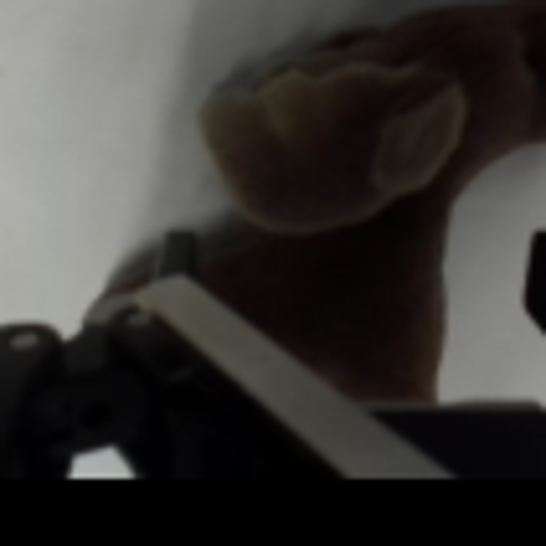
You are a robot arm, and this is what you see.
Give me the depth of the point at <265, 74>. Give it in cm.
18.1
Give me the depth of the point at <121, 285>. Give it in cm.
20.9
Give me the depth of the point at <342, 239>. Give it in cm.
15.1
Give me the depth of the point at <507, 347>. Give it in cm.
22.4
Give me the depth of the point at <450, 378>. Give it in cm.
22.9
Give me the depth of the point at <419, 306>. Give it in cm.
15.2
